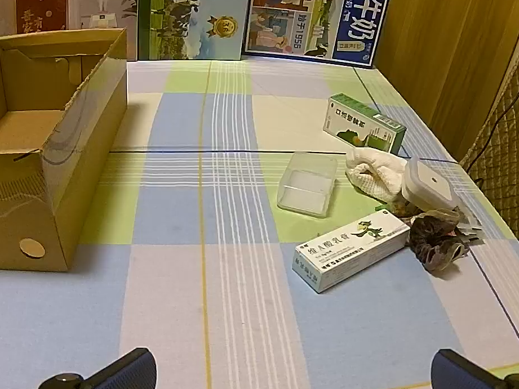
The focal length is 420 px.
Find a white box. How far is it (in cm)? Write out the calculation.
Position in the image: (332, 257)
Opposite edges: (340, 228), (362, 269)
Size in the image = sqrt((362 - 340)**2 + (269 - 228)**2) = 47 px
Real size ~ 4.6 cm
Depth = focal length * real size / size in the image = 420 * 4.6 / 47 = 41.1 cm
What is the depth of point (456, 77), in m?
1.035
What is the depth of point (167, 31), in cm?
69.1
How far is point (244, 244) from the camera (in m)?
0.416
